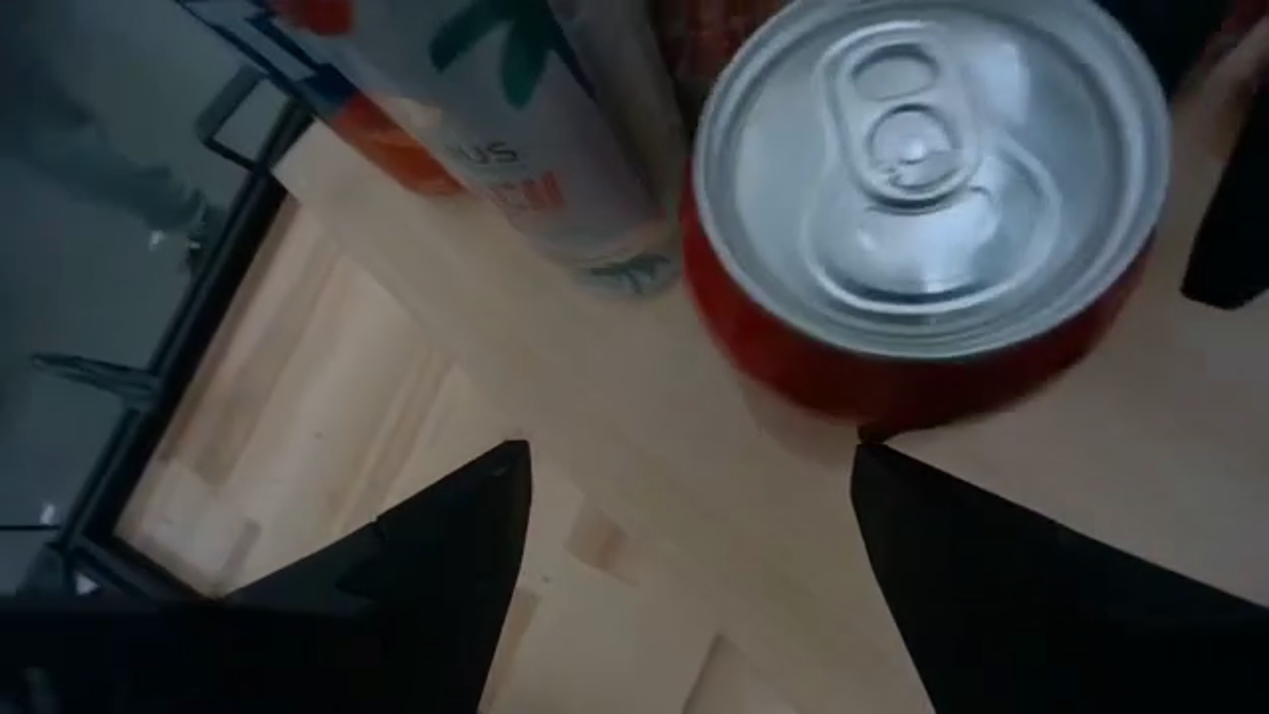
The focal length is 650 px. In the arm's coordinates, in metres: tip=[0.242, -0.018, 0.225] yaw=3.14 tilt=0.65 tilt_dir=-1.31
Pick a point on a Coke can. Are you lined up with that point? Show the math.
Coke can: at (932, 159)
Going straight down, the gripper lands at: (732, 506)
Gap right in the image ≈ 0.033 m
Gap up in the image ≈ 0.030 m
Image right, in the arm's axes = (cos(yaw), sin(yaw)) = (cos(3.14), sin(3.14)) = (-1.000, 0.002)
Image up, in the arm's axes = (-sin(yaw), cos(yaw)) = (-0.002, -1.000)
Move = gap right × image right + gap up × image up = 0.033 × (-1.000, 0.002) + 0.030 × (-0.002, -1.000) = (-0.033, -0.030) m
Goal = tip + move = (0.242, -0.018) + (-0.033, -0.030) = (0.209, -0.048) m
Distance to move = √((-0.033)² + (-0.030)²) = 0.045 m
Lined up (within 0.02 m)? 0.045 ≥ 0.02, so no
